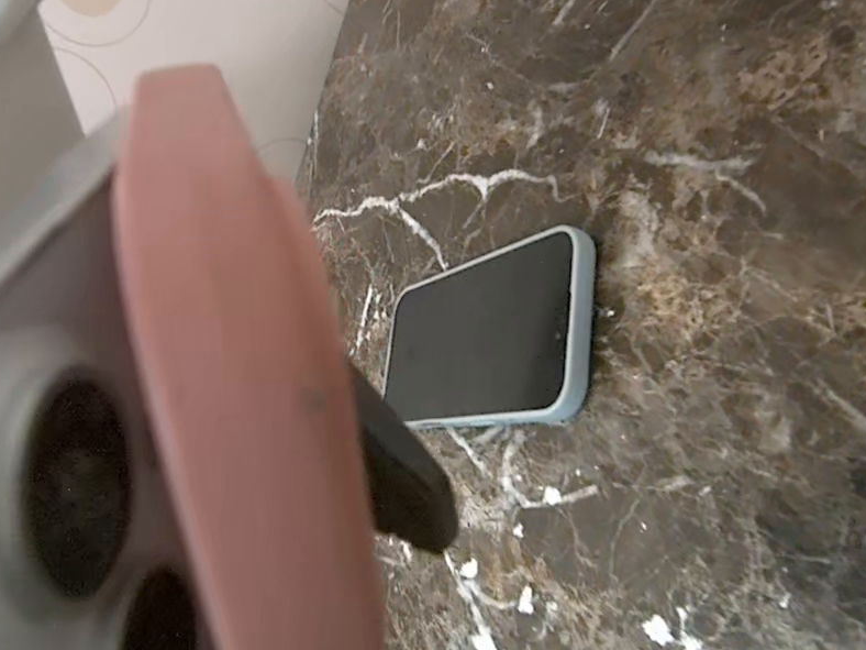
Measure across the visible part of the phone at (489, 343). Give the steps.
True span ≈ 7.5 cm
Endpoints: (489, 253), (489, 423)
Span in the image = 423 - 253 = 170 px
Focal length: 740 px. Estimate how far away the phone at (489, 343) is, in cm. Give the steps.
Distance from the camera = focal length × true span / span in the image = 740 × 7.5 / 170 = 32.6 cm
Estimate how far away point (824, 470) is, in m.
0.198
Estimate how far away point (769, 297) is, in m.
0.225
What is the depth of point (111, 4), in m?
0.640
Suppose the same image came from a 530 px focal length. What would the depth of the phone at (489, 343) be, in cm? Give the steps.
Distance from the camera = focal length × true span / span in the image = 530 × 7.5 / 170 = 23.4 cm
